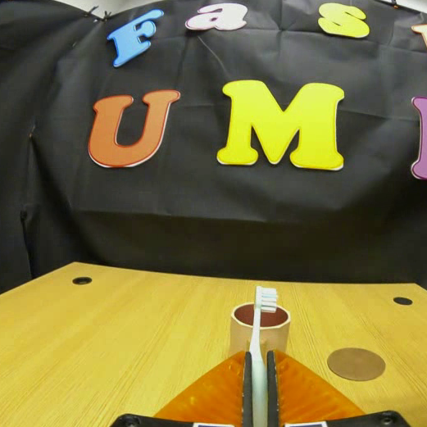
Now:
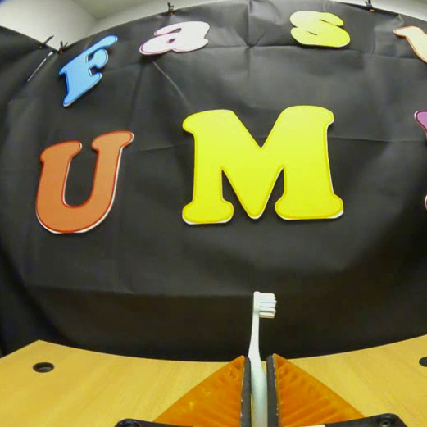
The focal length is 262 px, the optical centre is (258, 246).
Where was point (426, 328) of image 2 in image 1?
[406, 277]
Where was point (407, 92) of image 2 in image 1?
[412, 80]
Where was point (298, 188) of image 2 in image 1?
[309, 145]
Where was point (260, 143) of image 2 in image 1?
[283, 109]
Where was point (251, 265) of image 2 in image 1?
[268, 199]
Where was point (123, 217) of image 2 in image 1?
[167, 156]
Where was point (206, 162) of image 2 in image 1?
[239, 119]
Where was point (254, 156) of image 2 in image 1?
[277, 118]
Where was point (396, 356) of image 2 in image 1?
[378, 295]
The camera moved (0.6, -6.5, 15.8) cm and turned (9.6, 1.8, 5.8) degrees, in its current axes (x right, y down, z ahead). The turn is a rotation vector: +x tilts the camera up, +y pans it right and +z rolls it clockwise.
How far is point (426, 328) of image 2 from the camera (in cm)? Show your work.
Same point in image 1: (406, 277)
Lens distortion: too large to triangulate
Depth ~ 53.6 cm
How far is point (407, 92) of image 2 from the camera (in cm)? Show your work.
Same point in image 1: (412, 80)
Lens distortion: too large to triangulate
Depth ~ 51.0 cm
